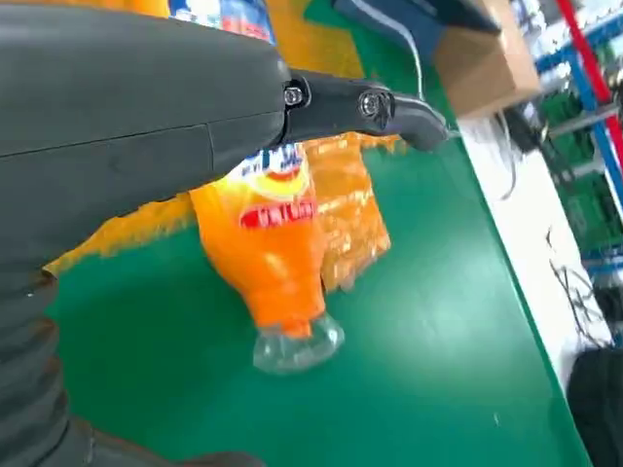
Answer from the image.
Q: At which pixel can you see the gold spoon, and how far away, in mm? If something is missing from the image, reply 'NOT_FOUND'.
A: NOT_FOUND
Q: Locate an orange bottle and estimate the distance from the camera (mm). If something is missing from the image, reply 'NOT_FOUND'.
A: (274, 244), 301 millimeters
